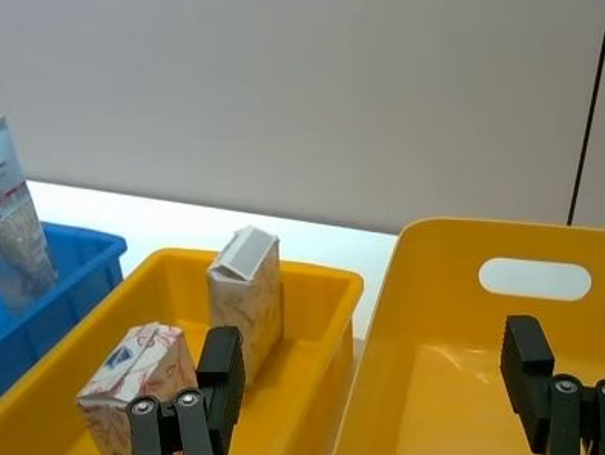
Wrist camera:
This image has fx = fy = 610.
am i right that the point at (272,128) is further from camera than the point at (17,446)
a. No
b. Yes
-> b
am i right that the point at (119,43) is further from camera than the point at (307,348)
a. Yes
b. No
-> a
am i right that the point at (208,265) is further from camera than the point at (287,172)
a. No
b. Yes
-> a
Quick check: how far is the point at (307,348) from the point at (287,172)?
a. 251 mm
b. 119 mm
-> a
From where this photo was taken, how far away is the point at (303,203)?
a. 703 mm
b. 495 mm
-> a
